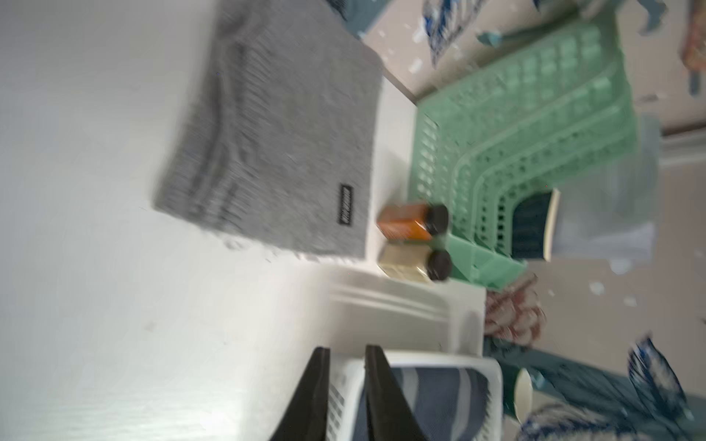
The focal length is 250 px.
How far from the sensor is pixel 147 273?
22.8cm

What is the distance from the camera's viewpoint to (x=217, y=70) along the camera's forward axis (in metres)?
0.253

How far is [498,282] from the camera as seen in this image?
1.898 feet

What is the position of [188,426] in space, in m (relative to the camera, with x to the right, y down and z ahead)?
(-0.156, 0.192, 0.240)

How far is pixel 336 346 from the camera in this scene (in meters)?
0.349

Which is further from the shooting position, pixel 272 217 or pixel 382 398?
pixel 272 217

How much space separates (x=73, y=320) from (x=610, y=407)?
0.829 metres

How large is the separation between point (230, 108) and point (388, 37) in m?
0.343

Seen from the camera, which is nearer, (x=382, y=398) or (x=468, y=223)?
(x=382, y=398)

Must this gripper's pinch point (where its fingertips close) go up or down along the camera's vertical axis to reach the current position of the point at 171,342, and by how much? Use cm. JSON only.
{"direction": "down", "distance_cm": 6.3}

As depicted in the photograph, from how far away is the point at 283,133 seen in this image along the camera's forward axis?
269mm

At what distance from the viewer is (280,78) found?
27.1 centimetres

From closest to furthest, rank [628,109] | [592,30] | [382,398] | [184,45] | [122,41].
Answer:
[382,398] → [122,41] → [184,45] → [592,30] → [628,109]

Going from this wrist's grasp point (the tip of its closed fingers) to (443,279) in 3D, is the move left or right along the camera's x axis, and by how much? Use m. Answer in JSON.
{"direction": "right", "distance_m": 0.128}

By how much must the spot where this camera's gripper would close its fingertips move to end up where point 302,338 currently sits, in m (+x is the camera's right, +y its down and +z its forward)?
(-0.060, 0.097, 0.223)

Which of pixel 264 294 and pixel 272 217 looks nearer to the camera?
pixel 272 217

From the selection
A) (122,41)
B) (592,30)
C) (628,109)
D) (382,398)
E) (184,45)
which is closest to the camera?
(382,398)

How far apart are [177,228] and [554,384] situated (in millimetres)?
778

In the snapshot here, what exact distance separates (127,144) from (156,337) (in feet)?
0.550

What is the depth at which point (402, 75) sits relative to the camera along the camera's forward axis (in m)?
0.498

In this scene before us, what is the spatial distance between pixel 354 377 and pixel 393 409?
201 mm

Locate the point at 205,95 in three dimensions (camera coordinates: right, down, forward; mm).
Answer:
(-142, -112, 246)

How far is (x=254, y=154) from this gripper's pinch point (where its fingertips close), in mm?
201

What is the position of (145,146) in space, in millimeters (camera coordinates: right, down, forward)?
(-191, -60, 232)

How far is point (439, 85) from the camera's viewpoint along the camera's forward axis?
0.515 metres

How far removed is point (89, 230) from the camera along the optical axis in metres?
0.206

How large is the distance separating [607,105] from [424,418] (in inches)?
18.18
